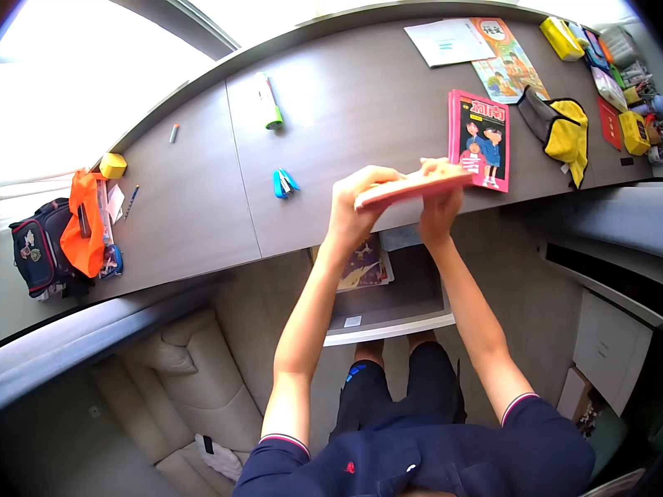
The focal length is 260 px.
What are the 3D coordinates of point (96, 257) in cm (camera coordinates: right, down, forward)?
(-84.4, 2.4, 62.4)

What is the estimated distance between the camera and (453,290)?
14.95 inches

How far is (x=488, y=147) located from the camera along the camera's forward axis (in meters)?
0.393

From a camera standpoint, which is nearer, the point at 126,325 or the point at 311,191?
the point at 311,191

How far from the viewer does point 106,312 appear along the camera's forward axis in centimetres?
68.0

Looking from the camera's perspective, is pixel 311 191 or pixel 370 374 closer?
pixel 311 191

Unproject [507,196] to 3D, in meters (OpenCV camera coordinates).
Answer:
(0.369, -0.112, 0.433)

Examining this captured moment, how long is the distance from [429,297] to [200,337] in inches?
50.36

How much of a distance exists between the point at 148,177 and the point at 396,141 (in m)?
0.700

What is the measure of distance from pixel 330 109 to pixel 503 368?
58.8 cm

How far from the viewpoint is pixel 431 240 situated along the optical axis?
0.361 metres

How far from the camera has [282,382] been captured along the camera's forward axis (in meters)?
0.360

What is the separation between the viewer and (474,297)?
1.186 feet

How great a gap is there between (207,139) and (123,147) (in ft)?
1.339

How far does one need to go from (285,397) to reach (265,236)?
1.113 feet

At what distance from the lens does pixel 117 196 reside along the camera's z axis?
656 millimetres

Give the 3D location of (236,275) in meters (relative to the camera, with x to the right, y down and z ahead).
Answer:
(-0.576, 0.159, 1.477)

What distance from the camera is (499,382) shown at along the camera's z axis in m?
0.275

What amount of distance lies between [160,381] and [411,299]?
1764mm

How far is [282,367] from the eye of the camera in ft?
1.233
